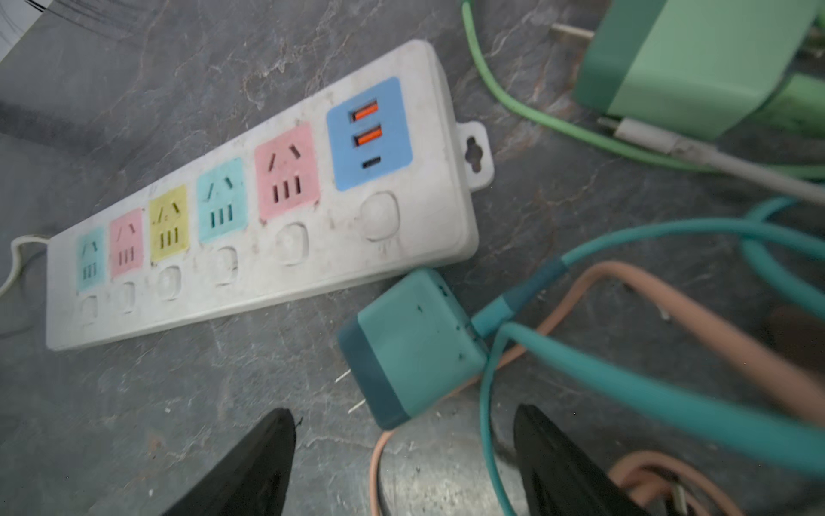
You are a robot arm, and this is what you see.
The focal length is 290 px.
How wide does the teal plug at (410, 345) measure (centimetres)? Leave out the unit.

4.7

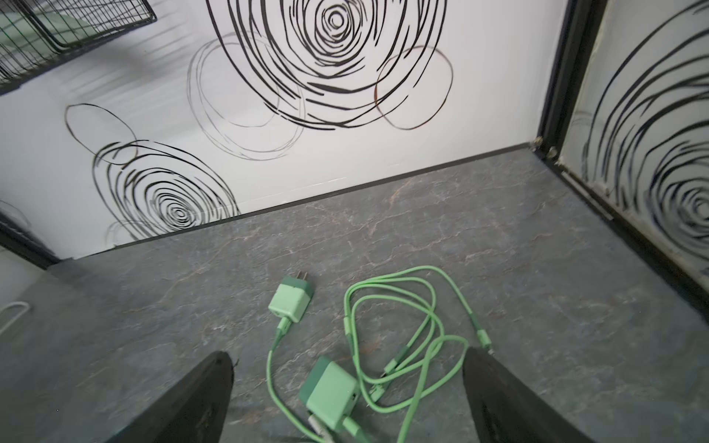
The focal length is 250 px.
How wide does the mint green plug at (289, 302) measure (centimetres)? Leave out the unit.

4.5

